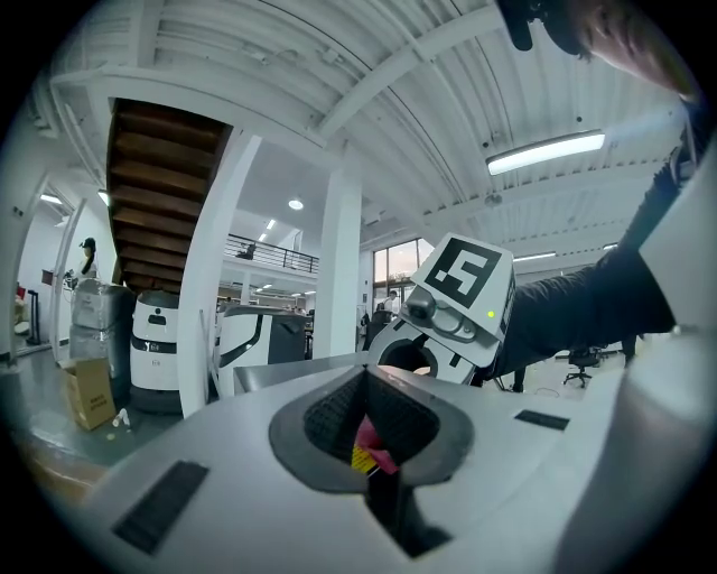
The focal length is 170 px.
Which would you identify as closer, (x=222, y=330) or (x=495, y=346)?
(x=495, y=346)

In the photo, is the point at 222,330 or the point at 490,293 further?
the point at 222,330

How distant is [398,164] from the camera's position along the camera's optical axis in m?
1.637

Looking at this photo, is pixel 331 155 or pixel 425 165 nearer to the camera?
pixel 331 155

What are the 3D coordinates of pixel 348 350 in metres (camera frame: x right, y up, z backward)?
(-0.099, -0.486, -1.145)

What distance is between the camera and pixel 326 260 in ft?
4.117

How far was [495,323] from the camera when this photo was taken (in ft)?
0.333

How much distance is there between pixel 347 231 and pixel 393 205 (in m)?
1.060

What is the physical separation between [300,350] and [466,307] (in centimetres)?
149.2

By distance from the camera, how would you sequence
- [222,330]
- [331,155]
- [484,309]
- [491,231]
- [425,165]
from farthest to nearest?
[491,231]
[425,165]
[331,155]
[222,330]
[484,309]

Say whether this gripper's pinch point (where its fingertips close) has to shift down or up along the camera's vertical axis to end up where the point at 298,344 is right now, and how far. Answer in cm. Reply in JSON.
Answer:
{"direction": "down", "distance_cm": 48.6}

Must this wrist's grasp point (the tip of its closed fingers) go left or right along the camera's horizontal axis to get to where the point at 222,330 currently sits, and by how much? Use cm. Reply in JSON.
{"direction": "left", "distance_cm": 110.2}

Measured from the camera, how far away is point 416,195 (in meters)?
2.133

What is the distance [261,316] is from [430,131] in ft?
7.163

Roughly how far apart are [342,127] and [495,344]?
1.869 m

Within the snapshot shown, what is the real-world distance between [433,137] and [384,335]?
1898mm

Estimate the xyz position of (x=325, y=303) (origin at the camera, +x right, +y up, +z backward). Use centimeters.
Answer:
(-26.6, -15.2, -117.5)

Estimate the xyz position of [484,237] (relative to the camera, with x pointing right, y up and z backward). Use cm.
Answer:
(255.6, 94.3, -305.3)

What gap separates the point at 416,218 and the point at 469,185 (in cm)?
86.1

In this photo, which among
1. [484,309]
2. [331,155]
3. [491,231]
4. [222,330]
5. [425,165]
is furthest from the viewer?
[491,231]

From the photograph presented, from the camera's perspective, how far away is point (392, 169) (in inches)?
67.94

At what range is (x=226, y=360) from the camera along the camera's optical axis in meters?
1.004

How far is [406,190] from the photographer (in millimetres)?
2061

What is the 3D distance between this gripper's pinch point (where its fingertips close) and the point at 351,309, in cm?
111.0

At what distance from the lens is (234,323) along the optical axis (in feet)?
3.550

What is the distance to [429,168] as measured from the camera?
164.7 centimetres

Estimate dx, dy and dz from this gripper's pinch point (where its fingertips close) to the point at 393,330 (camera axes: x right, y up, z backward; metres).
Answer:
(0.025, 0.001, -0.066)
